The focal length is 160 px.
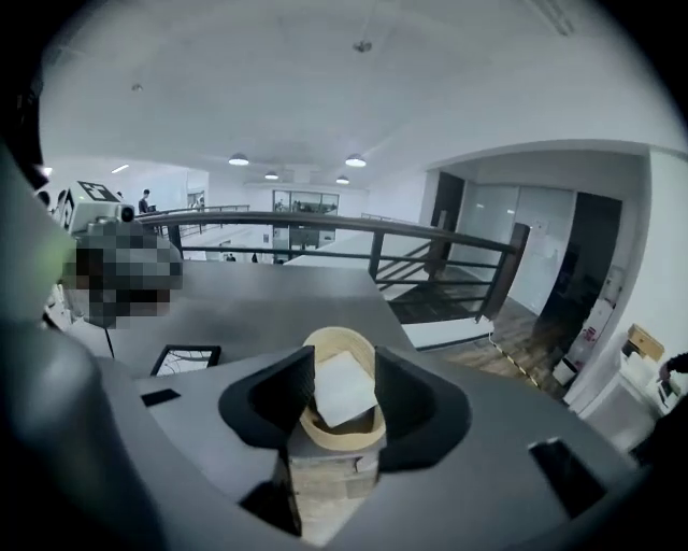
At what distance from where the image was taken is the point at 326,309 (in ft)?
1.779

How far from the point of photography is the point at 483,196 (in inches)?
126.49

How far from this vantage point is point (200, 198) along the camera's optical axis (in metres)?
4.528

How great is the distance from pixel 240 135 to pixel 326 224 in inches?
206.00

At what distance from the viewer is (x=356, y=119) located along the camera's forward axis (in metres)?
3.106

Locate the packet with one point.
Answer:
[345, 386]

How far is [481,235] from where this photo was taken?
11.147 ft

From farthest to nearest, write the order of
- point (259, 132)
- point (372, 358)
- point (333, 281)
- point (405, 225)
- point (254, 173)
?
point (254, 173)
point (259, 132)
point (405, 225)
point (333, 281)
point (372, 358)

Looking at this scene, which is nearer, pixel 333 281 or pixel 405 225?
pixel 333 281

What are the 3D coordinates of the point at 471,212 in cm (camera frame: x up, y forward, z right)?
(156.2, 362.5, 348.6)

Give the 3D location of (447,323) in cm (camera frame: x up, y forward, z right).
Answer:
(-59.6, 158.2, 116.2)

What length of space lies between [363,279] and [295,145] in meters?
5.541

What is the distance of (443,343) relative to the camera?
135.0cm

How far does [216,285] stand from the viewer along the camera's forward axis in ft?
1.946

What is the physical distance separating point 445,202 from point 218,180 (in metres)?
7.665

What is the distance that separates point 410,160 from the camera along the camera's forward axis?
3.190 meters

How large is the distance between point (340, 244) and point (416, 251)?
136.9cm

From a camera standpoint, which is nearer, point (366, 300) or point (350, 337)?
point (350, 337)

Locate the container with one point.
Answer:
(342, 427)
